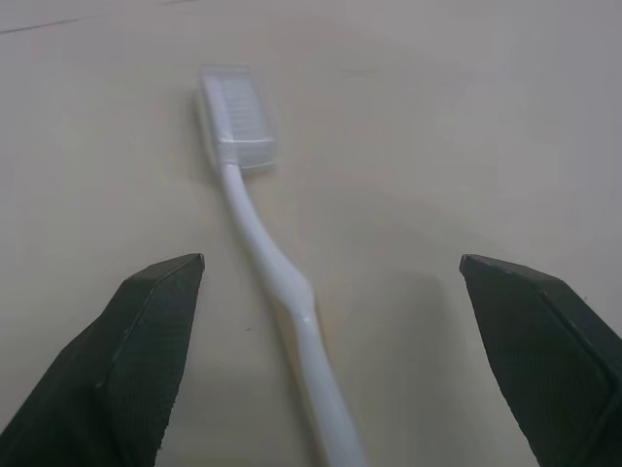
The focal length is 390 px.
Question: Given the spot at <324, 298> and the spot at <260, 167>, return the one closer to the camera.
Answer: spot at <324, 298>

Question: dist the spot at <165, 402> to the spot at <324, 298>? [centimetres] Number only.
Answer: 4.5

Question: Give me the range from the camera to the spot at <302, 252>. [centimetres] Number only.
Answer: 10.7

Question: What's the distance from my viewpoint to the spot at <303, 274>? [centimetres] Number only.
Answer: 10.3

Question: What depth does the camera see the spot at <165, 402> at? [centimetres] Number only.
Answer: 7.2

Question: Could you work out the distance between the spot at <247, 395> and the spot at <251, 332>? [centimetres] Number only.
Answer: 1.5

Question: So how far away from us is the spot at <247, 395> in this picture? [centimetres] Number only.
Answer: 9.0

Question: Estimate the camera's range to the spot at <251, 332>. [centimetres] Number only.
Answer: 9.7

